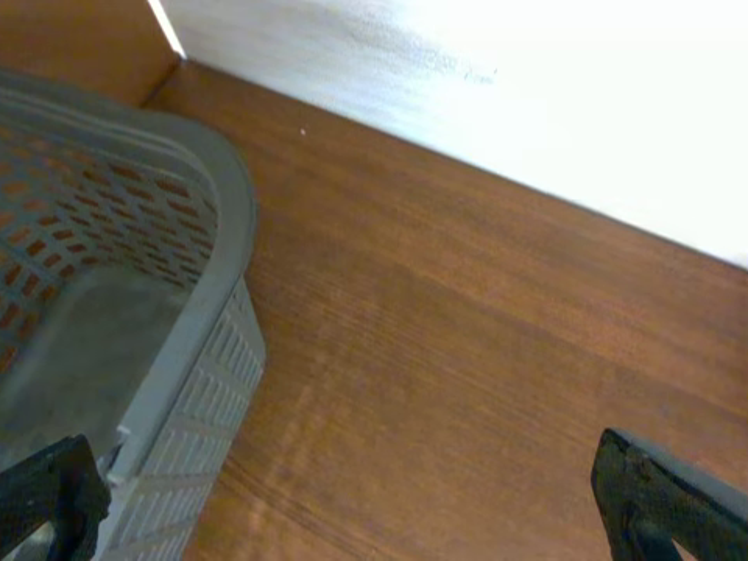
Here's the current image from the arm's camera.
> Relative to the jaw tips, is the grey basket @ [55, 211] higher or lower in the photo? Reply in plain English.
The grey basket @ [55, 211] is higher in the photo.
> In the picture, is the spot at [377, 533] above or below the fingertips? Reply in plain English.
In the picture, the spot at [377, 533] is below the fingertips.
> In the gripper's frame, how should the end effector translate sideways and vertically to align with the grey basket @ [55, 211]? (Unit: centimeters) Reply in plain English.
Move the gripper 25.9 centimetres to the left and 6.6 centimetres down.
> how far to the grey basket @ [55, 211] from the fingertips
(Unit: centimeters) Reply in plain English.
roughly 44.2 centimetres
